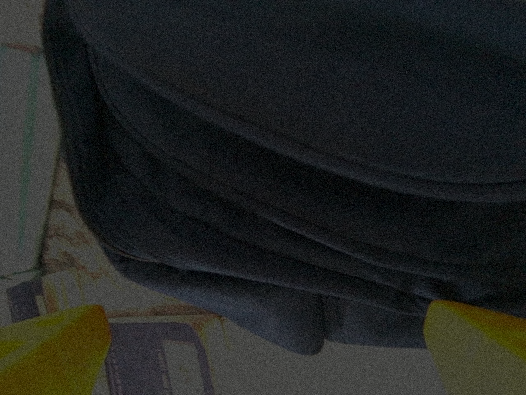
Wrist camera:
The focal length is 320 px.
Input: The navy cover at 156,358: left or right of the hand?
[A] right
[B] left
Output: B
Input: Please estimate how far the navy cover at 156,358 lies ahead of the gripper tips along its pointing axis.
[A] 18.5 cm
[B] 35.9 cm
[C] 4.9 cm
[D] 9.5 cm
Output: D
